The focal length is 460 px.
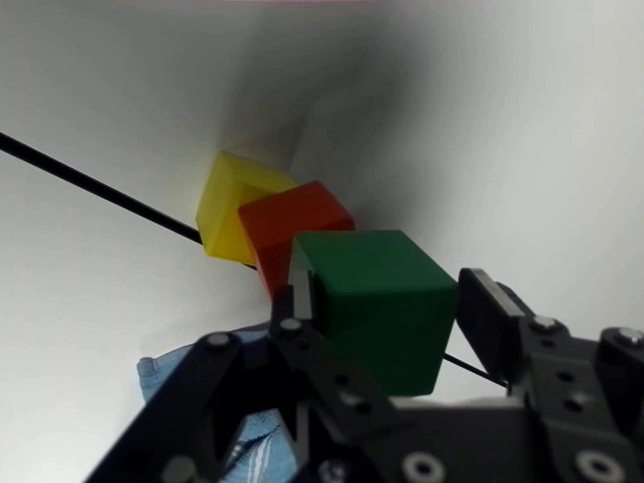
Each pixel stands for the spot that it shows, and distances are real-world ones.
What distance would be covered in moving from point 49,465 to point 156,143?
0.934 ft

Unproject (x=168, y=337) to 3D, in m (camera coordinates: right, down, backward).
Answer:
(-0.116, 0.072, -0.342)

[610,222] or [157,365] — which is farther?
[610,222]

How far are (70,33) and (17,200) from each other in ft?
0.334

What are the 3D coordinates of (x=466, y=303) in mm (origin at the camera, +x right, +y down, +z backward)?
(50, 22, -163)

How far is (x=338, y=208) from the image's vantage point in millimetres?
229

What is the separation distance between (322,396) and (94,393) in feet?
1.059

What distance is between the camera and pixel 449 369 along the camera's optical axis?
48.0 centimetres

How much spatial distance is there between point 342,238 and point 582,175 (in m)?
0.308

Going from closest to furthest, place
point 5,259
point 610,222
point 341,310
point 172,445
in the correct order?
point 172,445
point 341,310
point 5,259
point 610,222

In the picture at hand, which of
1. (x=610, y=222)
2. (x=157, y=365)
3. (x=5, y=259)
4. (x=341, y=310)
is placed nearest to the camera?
(x=341, y=310)

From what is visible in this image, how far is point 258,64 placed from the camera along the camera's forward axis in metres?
0.270

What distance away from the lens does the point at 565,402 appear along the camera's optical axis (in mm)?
88

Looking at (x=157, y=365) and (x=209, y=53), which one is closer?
(x=209, y=53)

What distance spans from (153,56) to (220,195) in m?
0.084

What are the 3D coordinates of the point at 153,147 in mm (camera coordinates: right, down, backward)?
(-102, -57, -271)

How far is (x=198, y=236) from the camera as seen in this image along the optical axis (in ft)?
1.027

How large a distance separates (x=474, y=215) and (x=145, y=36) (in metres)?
0.278

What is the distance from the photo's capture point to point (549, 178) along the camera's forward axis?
0.396 meters

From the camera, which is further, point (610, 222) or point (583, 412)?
point (610, 222)

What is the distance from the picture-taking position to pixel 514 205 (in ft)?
1.302

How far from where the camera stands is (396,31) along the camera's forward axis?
0.950 ft

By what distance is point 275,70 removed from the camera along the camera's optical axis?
10.85 inches
